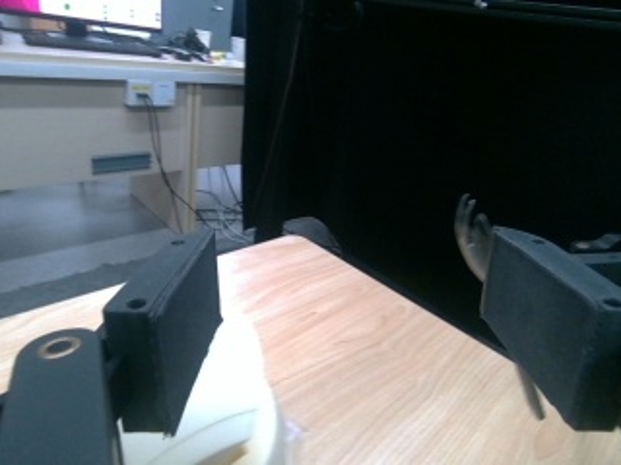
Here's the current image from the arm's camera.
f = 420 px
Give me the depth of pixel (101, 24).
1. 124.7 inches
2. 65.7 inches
2
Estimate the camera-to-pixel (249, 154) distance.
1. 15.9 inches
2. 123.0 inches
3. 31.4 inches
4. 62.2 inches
4
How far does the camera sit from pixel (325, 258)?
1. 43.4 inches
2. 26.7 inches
2
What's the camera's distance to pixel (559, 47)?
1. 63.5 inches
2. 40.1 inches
2
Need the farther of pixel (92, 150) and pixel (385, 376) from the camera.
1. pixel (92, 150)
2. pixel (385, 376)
1
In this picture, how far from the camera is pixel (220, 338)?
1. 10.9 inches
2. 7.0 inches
2
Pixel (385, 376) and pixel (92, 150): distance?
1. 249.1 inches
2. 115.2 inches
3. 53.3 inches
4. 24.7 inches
3
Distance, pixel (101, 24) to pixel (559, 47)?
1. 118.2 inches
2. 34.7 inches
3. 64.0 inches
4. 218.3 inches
3
